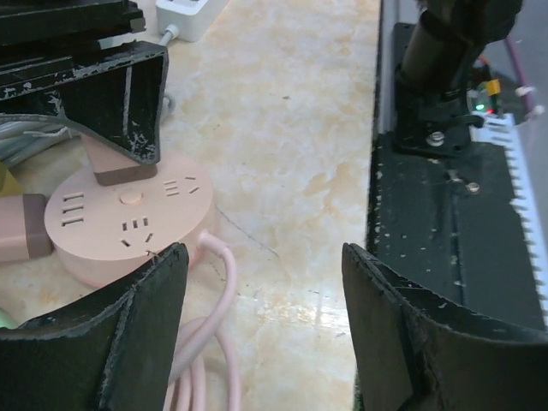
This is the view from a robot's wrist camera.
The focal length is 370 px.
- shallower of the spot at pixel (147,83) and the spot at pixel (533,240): spot at pixel (147,83)
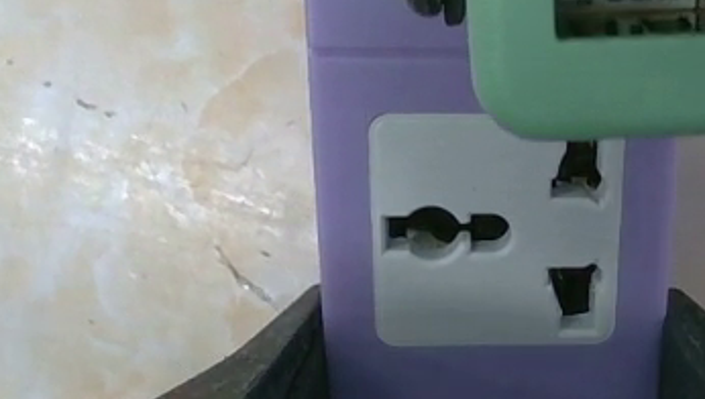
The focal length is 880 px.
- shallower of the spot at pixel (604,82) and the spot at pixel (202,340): spot at pixel (604,82)
